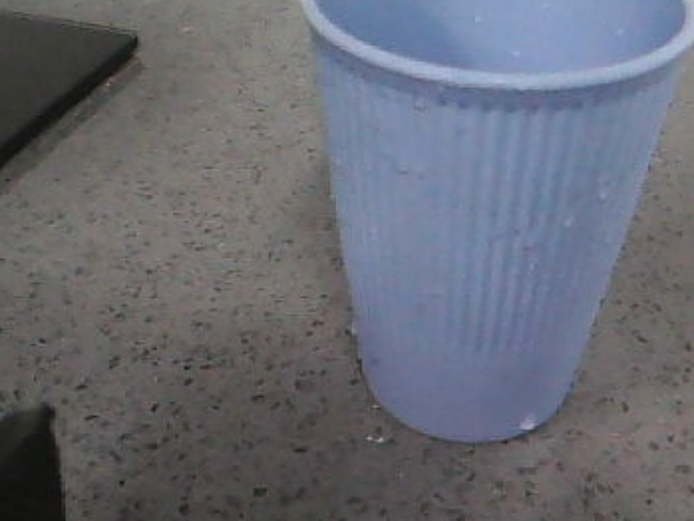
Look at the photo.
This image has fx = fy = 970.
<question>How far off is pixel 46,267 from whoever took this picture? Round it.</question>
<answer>Approx. 12 inches</answer>
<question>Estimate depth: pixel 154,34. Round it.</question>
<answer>Approx. 17 inches</answer>
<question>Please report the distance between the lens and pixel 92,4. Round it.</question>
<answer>Approx. 18 inches</answer>
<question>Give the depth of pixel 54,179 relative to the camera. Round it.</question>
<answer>Approx. 13 inches</answer>
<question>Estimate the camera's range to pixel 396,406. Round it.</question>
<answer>Approx. 10 inches</answer>
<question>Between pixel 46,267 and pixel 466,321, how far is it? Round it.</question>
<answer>Approx. 6 inches</answer>
